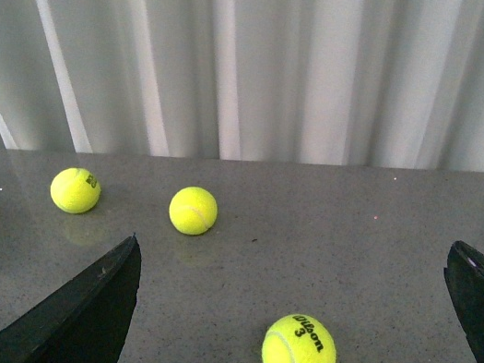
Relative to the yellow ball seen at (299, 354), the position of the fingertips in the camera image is higher.
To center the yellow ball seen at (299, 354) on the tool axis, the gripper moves 27 mm right and 227 mm down.
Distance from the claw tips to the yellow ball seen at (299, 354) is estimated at 256 mm.
